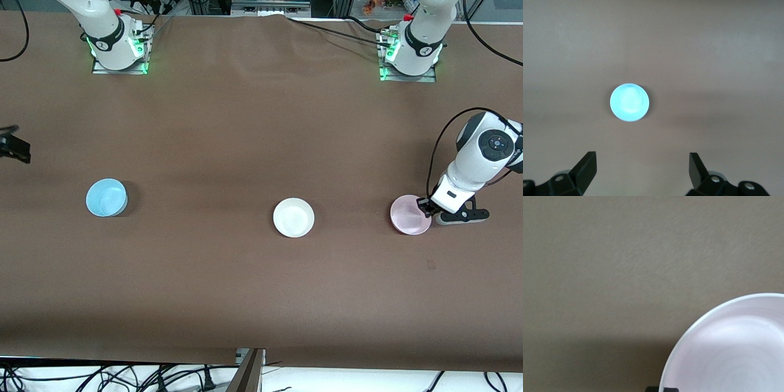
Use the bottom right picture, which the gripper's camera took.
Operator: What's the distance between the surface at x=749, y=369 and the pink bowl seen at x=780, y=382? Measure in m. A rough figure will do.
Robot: 0.02 m
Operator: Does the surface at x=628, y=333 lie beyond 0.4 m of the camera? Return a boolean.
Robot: false
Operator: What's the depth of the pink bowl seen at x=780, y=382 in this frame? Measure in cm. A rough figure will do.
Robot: 19 cm
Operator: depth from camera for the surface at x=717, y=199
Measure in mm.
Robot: 194 mm
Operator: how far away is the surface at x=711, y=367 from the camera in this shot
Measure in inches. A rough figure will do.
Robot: 8 in
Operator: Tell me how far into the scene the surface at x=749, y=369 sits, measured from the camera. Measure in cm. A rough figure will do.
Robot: 19 cm
